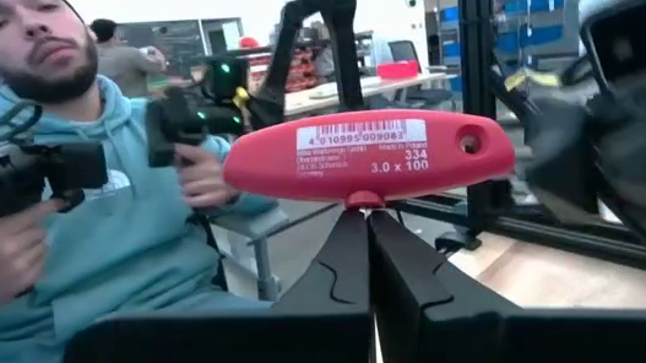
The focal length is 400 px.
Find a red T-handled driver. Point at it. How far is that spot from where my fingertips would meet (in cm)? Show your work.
Where the fingertips would meet: pixel (372, 228), depth ≈ 10.9 cm
Red T-handled driver: pixel (365, 158), depth ≈ 10.8 cm
Ahead = object depth − fingertip depth = 10.8 − 10.9 = -0.1 cm
Right of the fingertips ≈ -0.2 cm
Down from the fingertips ≈ -1.9 cm
Straight-line distance = √(ahead² + right² + down²) = √((-0.1)² + (-0.2)² + (-1.9)²) = 1.9 cm
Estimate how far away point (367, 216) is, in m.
0.101
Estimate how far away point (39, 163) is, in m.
0.357
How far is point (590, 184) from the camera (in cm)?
18.1
